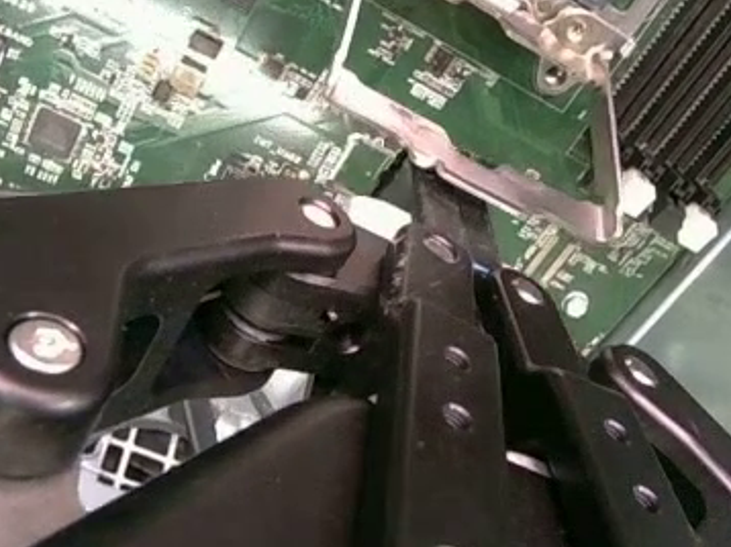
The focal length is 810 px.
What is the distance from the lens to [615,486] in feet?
0.28

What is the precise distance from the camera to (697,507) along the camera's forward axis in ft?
0.34

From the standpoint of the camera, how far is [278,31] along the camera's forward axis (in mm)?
188

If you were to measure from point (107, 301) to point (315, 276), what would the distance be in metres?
0.04

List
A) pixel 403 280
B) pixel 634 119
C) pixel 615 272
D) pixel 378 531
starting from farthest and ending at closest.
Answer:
pixel 615 272 > pixel 634 119 > pixel 403 280 > pixel 378 531

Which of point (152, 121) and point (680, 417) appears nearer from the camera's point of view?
point (680, 417)

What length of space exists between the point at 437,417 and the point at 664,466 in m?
0.04

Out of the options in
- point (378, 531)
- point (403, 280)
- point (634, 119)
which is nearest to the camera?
point (378, 531)

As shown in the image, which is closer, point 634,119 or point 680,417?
point 680,417

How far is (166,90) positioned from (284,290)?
10.5 cm

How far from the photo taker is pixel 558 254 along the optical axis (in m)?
0.22

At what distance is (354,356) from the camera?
4.18 inches

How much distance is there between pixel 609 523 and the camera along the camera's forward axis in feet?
0.26

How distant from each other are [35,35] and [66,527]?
155 mm

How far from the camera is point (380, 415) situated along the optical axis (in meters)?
0.08

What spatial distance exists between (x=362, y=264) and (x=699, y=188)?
119 mm

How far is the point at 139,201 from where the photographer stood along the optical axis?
96 mm

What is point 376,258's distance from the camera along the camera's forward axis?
4.93 inches

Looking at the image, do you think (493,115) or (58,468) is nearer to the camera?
(58,468)

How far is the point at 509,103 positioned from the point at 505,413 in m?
0.11

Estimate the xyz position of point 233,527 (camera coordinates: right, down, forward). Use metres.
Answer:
(-0.011, 0.021, 0.067)

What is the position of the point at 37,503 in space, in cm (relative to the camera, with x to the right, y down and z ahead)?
(-2.7, 1.9, 6.8)

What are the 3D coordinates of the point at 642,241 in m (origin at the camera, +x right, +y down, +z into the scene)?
(0.076, -0.009, 0.222)
